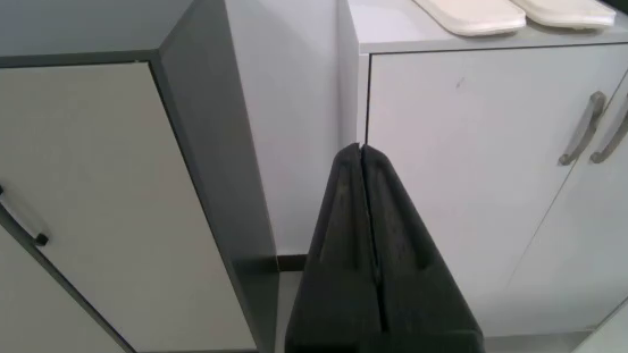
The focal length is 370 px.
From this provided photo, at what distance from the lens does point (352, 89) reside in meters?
0.376

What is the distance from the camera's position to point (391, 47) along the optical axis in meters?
0.307

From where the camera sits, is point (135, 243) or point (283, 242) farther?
point (283, 242)

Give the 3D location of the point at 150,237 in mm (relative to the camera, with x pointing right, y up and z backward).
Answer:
(-204, -77, -474)

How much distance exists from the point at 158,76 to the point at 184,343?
529 millimetres

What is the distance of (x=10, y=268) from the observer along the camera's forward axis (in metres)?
0.510

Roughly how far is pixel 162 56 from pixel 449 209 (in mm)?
347

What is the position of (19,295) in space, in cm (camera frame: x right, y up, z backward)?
(-42.7, -17.3, -55.6)

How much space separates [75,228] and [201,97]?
22.5cm

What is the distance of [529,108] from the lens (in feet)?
1.125

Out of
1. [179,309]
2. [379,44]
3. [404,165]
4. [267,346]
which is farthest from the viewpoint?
[267,346]

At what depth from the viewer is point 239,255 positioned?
56.0 centimetres

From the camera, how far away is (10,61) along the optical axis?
1.065 feet

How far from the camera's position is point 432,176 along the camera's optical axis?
402 mm

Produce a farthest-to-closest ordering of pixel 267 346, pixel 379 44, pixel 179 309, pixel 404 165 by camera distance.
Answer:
pixel 267 346
pixel 179 309
pixel 404 165
pixel 379 44

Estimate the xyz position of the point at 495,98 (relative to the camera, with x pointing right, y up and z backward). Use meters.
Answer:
(0.169, 0.073, -0.335)

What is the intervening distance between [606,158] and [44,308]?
78.2 cm

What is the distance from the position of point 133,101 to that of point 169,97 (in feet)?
0.109

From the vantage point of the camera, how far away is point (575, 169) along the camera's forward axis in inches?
15.64

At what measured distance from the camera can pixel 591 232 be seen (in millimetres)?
475

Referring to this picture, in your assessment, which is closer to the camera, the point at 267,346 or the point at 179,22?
the point at 179,22

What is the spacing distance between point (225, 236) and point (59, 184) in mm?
193

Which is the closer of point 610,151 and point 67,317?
point 610,151
